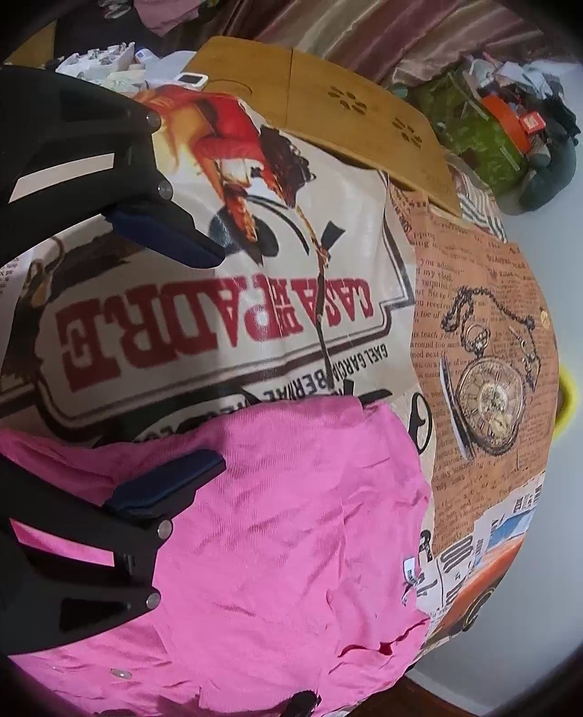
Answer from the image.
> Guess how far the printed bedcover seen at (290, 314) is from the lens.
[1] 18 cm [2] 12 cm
1
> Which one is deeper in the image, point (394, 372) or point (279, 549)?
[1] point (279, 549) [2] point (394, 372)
2
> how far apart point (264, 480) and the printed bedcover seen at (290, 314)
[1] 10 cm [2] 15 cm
1
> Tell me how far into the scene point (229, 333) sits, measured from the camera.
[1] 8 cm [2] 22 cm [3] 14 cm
3
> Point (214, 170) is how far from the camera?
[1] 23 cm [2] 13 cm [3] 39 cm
2
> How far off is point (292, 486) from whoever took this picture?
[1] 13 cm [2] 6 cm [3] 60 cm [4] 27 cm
1
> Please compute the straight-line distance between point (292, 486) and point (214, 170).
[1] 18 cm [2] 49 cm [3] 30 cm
1
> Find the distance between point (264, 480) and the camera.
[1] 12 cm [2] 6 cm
1
